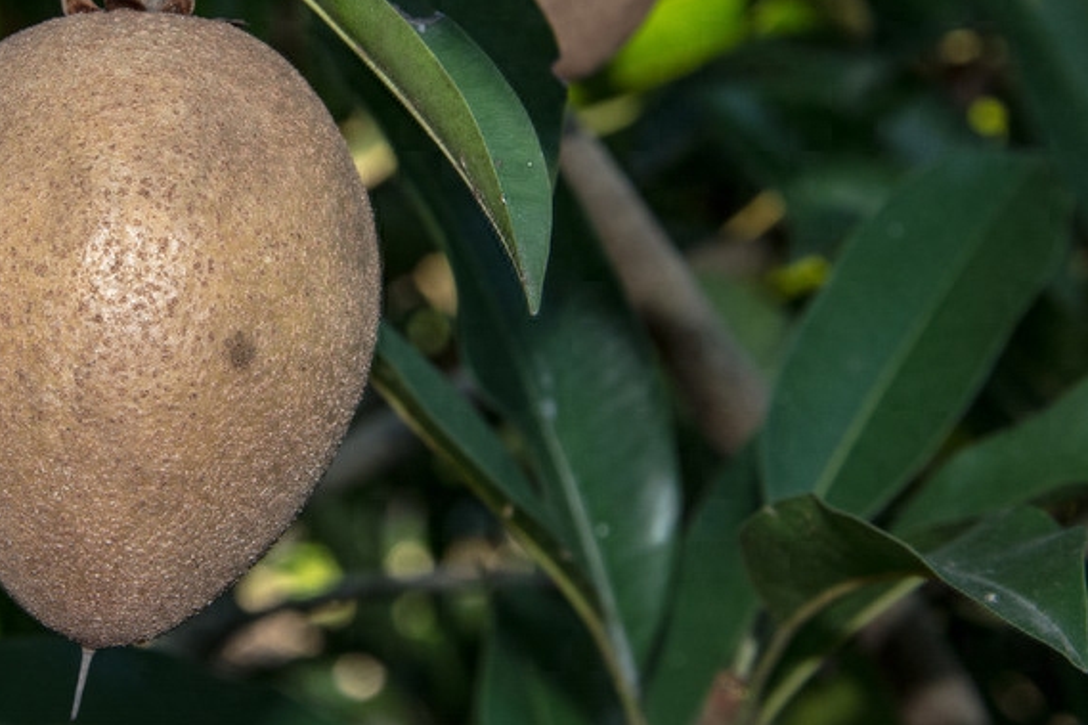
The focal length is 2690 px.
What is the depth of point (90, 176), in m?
0.307
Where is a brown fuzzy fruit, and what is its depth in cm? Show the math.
Location: (130, 310)
Opposite edges: (106, 645), (148, 18)
Span in the image = √((148 - 106)² + (645 - 18)²) = 628 px
True span ≈ 7.3 cm
Distance = focal length · true span / span in the image = 2690 · 7.3 / 628 = 31.3 cm
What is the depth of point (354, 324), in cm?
31.8
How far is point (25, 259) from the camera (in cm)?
30.6
